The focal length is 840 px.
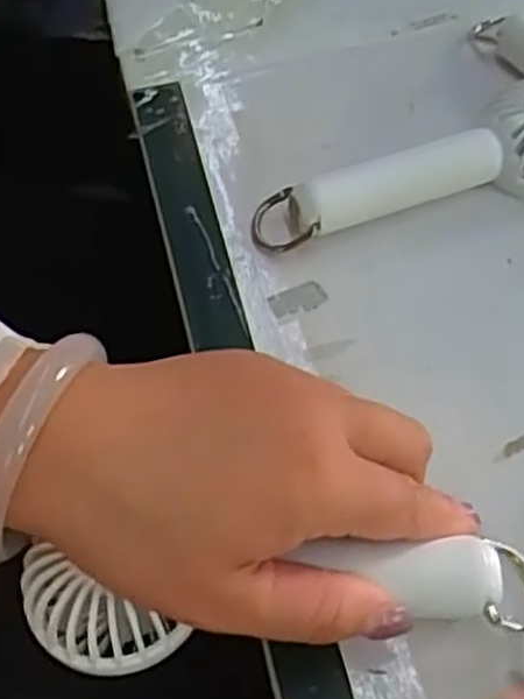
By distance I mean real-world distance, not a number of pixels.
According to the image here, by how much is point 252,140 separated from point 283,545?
21.9cm

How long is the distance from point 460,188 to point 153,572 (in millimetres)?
222

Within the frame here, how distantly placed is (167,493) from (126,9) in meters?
0.32

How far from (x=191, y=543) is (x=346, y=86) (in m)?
0.26

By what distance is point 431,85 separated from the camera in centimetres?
41.6

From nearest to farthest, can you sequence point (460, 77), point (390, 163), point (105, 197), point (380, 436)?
point (380, 436), point (390, 163), point (460, 77), point (105, 197)

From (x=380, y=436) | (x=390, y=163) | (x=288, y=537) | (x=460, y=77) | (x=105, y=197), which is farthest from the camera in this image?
(x=105, y=197)

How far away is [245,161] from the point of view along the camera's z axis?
0.39 meters

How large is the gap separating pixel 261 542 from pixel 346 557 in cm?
4.2

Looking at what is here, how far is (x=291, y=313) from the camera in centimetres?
34.6

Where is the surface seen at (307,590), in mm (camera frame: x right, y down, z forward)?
(13, 68, 245)

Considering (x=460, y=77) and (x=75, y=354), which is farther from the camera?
(x=460, y=77)

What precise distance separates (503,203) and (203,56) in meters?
0.17

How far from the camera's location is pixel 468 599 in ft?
0.88

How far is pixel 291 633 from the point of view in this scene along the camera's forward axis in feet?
0.80

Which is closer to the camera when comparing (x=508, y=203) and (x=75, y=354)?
(x=75, y=354)

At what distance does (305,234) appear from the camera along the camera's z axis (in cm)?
35.3

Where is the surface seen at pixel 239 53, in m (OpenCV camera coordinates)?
(-0.012, -0.154, 0.430)

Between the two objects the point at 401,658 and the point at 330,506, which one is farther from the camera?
the point at 401,658

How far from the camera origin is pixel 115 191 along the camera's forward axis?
634mm

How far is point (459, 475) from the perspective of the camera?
309 mm

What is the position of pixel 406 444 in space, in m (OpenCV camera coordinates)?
(0.046, 0.030, 0.266)

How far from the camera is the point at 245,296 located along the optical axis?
0.35 m
